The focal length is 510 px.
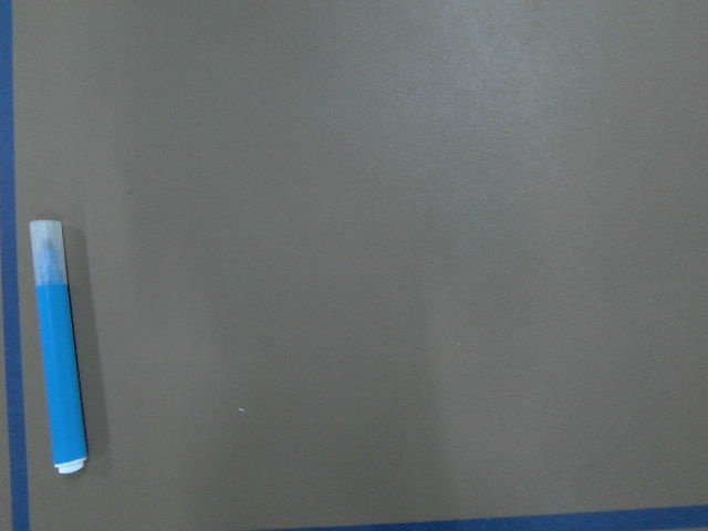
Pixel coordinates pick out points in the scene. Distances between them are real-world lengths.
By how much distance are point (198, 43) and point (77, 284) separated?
150 mm

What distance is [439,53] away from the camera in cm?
27.0

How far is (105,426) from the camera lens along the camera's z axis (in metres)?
0.27

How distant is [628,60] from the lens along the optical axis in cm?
25.9

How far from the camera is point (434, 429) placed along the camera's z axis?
0.828 feet

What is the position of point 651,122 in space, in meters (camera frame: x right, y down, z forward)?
(0.148, -0.071, 0.254)

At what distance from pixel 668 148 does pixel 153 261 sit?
27.2 centimetres

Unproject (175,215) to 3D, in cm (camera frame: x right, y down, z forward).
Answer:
(-9.8, -2.7, 27.9)

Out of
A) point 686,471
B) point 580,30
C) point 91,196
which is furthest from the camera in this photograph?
point 91,196

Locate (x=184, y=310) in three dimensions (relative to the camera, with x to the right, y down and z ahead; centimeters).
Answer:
(-9.1, 2.5, 27.3)

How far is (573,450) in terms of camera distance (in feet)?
0.80

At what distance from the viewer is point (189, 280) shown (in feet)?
0.90

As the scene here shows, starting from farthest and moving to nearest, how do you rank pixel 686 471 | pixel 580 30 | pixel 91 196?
1. pixel 91 196
2. pixel 580 30
3. pixel 686 471

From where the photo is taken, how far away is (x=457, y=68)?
0.881 feet

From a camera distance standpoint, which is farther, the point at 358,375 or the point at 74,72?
the point at 74,72

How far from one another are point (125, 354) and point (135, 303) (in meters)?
0.03

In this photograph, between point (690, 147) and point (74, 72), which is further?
point (74, 72)

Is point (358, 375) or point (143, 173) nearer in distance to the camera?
point (358, 375)

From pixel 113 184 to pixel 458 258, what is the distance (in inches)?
7.63

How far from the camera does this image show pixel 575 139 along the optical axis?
0.846ft

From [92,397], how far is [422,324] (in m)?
0.18

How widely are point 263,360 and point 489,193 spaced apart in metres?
0.14

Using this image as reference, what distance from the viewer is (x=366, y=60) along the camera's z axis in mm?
275
